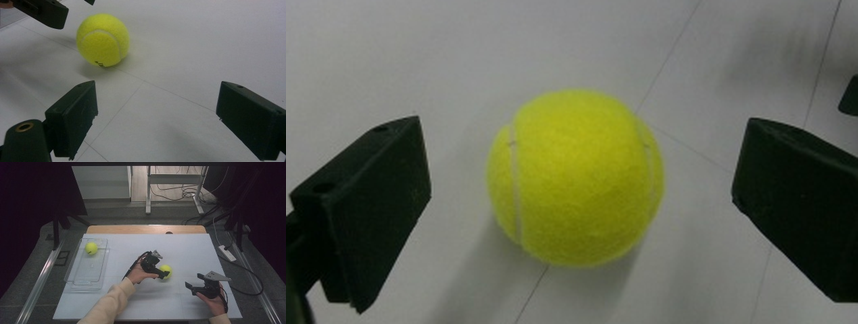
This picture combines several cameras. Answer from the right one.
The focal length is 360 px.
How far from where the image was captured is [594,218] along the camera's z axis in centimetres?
10.9

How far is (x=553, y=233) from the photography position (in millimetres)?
112

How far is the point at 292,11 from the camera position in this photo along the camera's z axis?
0.18 metres

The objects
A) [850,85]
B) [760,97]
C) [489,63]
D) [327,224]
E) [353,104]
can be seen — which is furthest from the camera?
[760,97]

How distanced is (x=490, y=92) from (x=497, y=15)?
0.186 ft

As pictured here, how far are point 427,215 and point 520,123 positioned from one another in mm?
68

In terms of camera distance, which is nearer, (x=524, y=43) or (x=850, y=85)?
(x=850, y=85)

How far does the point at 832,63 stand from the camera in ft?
0.83

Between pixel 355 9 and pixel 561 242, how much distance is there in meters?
0.18

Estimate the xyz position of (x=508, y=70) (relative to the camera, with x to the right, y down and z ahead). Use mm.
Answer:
(-35, -50, 196)

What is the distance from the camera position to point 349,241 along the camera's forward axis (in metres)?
0.06

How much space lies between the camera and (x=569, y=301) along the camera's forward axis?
15.0cm

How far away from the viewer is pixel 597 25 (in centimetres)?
22.5

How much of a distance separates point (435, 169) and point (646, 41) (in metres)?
0.15

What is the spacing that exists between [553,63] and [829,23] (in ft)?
0.72

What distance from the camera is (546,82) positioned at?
0.648 feet

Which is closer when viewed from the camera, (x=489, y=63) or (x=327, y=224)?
(x=327, y=224)

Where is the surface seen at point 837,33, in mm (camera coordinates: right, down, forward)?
(197, -95, 270)

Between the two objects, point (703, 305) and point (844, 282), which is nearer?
point (844, 282)

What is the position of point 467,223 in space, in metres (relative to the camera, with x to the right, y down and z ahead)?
(-0.047, 0.027, 0.155)

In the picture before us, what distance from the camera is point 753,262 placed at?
0.577 ft

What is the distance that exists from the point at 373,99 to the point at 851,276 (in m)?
0.19

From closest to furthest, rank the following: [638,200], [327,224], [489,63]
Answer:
[327,224] → [638,200] → [489,63]
